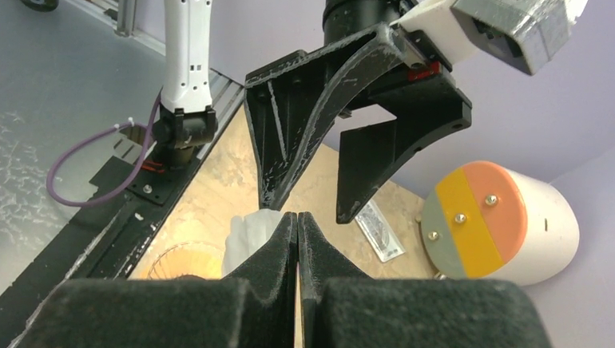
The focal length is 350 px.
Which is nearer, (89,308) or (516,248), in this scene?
(89,308)

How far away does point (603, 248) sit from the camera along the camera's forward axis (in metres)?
0.649

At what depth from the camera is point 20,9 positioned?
678 millimetres

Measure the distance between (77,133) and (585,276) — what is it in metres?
0.955

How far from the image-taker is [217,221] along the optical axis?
608mm

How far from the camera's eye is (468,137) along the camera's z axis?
80.2 cm

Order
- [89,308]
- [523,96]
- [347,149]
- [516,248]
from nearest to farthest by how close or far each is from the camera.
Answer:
[89,308], [347,149], [516,248], [523,96]

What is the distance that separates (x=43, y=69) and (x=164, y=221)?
1.214 feet

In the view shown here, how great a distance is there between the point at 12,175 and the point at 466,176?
0.788m

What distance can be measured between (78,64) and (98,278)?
43.6 centimetres

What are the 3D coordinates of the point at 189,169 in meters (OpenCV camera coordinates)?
(-0.219, -0.008, 0.639)

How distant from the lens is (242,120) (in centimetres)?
78.6

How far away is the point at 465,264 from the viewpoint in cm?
67.3

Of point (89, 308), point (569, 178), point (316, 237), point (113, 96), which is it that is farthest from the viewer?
point (569, 178)

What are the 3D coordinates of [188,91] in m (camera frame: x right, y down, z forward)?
(-0.172, -0.120, 0.502)

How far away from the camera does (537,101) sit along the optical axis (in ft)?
2.322

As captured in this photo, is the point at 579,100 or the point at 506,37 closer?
the point at 506,37

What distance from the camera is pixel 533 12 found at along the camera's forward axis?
14.7cm

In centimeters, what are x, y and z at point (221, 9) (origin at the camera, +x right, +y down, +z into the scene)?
(-18.1, -34.7, 73.2)

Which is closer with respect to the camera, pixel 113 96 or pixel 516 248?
pixel 516 248

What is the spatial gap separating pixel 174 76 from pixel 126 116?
21.7 centimetres

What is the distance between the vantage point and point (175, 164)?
610 millimetres

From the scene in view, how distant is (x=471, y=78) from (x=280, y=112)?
628 millimetres
